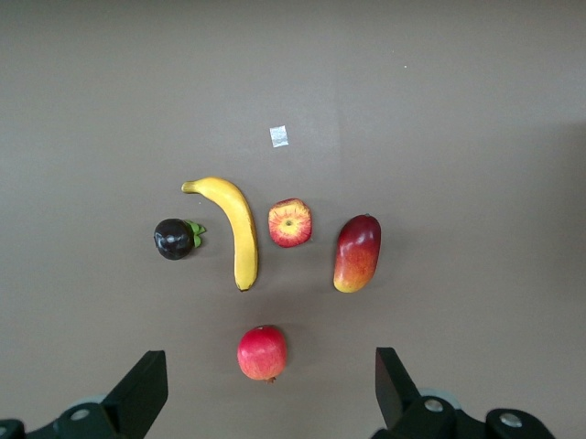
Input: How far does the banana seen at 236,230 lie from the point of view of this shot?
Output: 527 millimetres.
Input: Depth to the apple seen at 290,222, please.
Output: 500 millimetres.
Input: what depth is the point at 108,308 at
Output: 583 millimetres.
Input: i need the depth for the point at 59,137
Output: 547 millimetres.
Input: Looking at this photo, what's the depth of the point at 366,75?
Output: 531 millimetres.
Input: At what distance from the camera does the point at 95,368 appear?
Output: 597 millimetres.
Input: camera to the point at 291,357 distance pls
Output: 590 millimetres.
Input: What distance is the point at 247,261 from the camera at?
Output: 534 millimetres.
